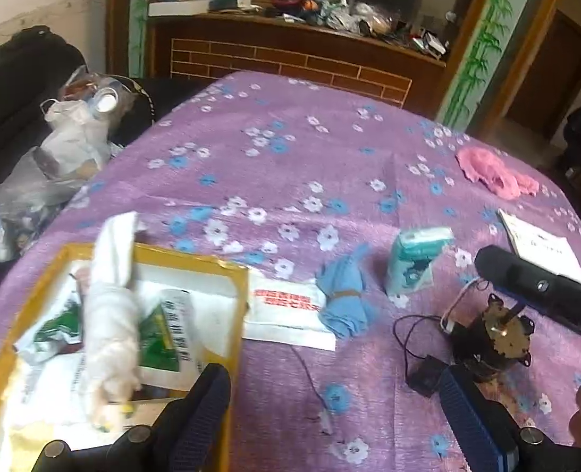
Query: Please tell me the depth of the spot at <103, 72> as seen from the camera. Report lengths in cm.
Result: 129.1 cm.
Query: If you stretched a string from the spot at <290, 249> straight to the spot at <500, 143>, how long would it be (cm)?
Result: 336.2 cm.
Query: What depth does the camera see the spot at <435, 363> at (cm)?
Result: 23.9 cm.
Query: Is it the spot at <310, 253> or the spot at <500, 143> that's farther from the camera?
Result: The spot at <500, 143>.
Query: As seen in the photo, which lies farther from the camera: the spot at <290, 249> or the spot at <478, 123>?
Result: The spot at <478, 123>.
